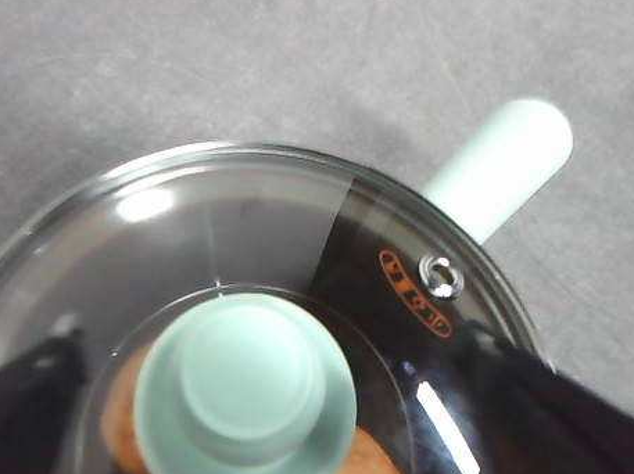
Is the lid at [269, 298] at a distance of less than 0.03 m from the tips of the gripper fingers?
Yes

